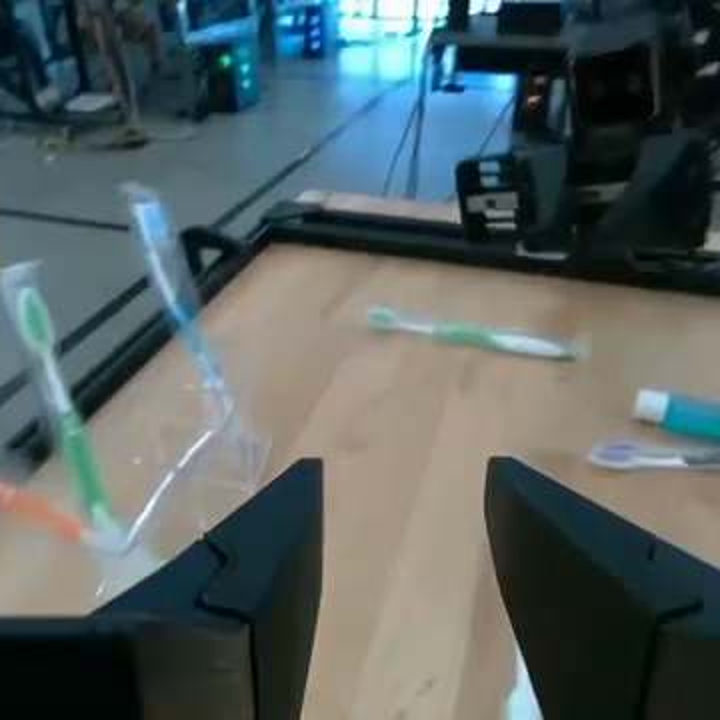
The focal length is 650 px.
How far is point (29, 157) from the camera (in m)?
3.837
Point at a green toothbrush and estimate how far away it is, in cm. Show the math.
Pixel: (37, 327)
Edge pixels: (24, 289), (99, 526)
Span in the image = sqrt((99 - 24)**2 + (526 - 289)**2) = 249 px
True span ~ 12.5 cm
Depth = focal length * true span / span in the image = 650 * 12.5 / 249 = 32.6 cm
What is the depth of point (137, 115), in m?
4.307
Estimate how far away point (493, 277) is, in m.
0.673
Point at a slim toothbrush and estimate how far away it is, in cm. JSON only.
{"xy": [623, 457], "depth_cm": 44.1}
